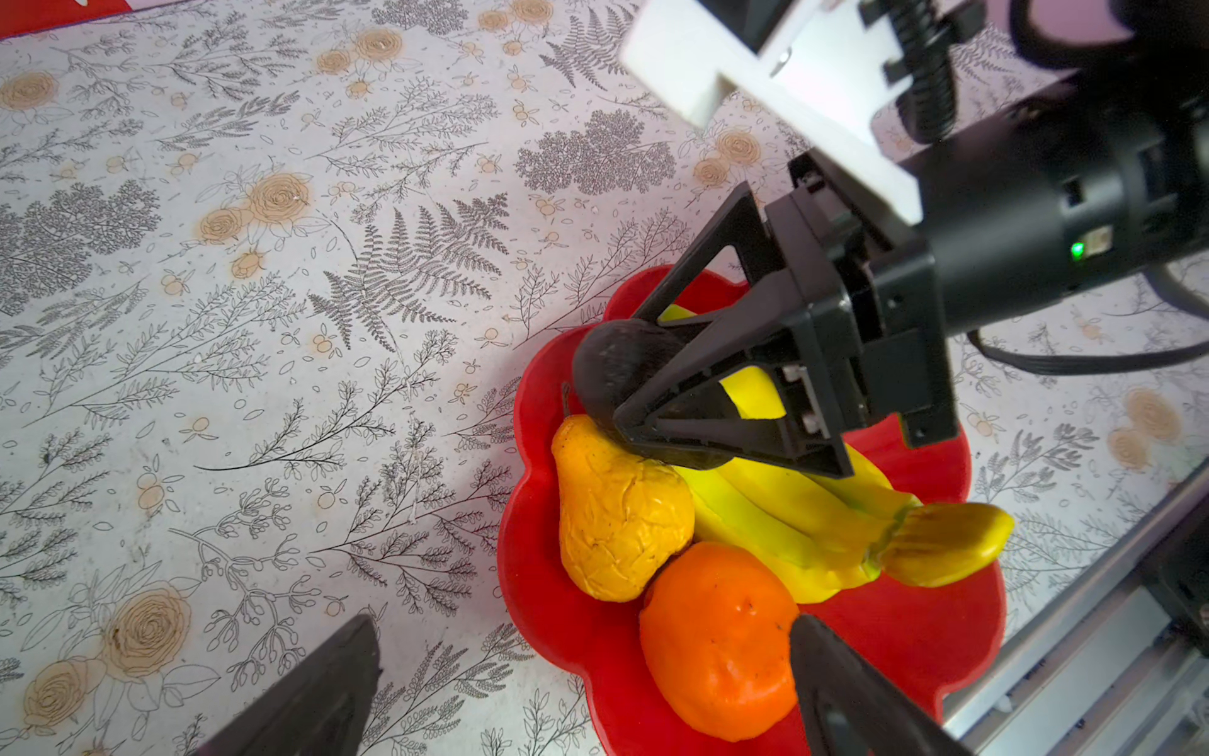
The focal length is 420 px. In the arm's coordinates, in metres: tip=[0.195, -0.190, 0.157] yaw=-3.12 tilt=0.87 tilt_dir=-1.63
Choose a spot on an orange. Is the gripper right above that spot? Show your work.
Orange: at (716, 647)
Where the gripper would land: (574, 599)
Error right in the picture ≈ 0.055 m
Error up in the picture ≈ -0.015 m
Picture right, in the arm's axes = (cos(yaw), sin(yaw)) = (cos(-3.12), sin(-3.12)) = (-1.000, -0.022)
Picture up, in the arm's axes = (-sin(yaw), cos(yaw)) = (0.022, -1.000)
Move = error right × picture right + error up × picture up = 0.055 × (-1.000, -0.022) + (-0.015) × (0.022, -1.000) = (-0.055, 0.014) m
New position = tip + move = (0.195, -0.190) + (-0.055, 0.014) = (0.140, -0.176) m
Length of the move = √((-0.055)² + 0.014²) = 0.057 m
Lined up (within 0.02 m)? 0.057 ≥ 0.02, so no
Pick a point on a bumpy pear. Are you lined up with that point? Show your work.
Bumpy pear: at (615, 518)
Where the gripper would land: (574, 599)
Error right in the picture ≈ 0.017 m
Error up in the picture ≈ 0.031 m
Picture right, in the arm's axes = (cos(yaw), sin(yaw)) = (cos(-3.12), sin(-3.12)) = (-1.000, -0.022)
Picture up, in the arm's axes = (-sin(yaw), cos(yaw)) = (0.022, -1.000)
Move = error right × picture right + error up × picture up = 0.017 × (-1.000, -0.022) + 0.031 × (0.022, -1.000) = (-0.016, -0.031) m
New position = tip + move = (0.195, -0.190) + (-0.016, -0.031) = (0.179, -0.221) m
Length of the move = √((-0.016)² + (-0.031)²) = 0.035 m
Lined up (within 0.02 m)? 0.035 ≥ 0.02, so no
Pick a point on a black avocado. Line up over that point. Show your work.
Black avocado: at (615, 373)
Where the gripper would land: (574, 599)
Error right in the picture ≈ 0.015 m
Error up in the picture ≈ 0.084 m
Picture right, in the arm's axes = (cos(yaw), sin(yaw)) = (cos(-3.12), sin(-3.12)) = (-1.000, -0.022)
Picture up, in the arm's axes = (-sin(yaw), cos(yaw)) = (0.022, -1.000)
Move = error right × picture right + error up × picture up = 0.015 × (-1.000, -0.022) + 0.084 × (0.022, -1.000) = (-0.013, -0.084) m
New position = tip + move = (0.195, -0.190) + (-0.013, -0.084) = (0.182, -0.274) m
Length of the move = √((-0.013)² + (-0.084)²) = 0.085 m
Already lined up (within 0.02 m)? 0.085 ≥ 0.02, so no
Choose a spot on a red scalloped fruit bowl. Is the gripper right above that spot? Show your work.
Red scalloped fruit bowl: at (917, 628)
Where the gripper would land: (574, 599)
Error right in the picture ≈ 0.165 m
Error up in the picture ≈ -0.014 m
Picture right, in the arm's axes = (cos(yaw), sin(yaw)) = (cos(-3.12), sin(-3.12)) = (-1.000, -0.022)
Picture up, in the arm's axes = (-sin(yaw), cos(yaw)) = (0.022, -1.000)
Move = error right × picture right + error up × picture up = 0.165 × (-1.000, -0.022) + (-0.014) × (0.022, -1.000) = (-0.165, 0.010) m
New position = tip + move = (0.195, -0.190) + (-0.165, 0.010) = (0.030, -0.180) m
Length of the move = √((-0.165)² + 0.010²) = 0.165 m
Lined up (within 0.02 m)? 0.165 ≥ 0.02, so no
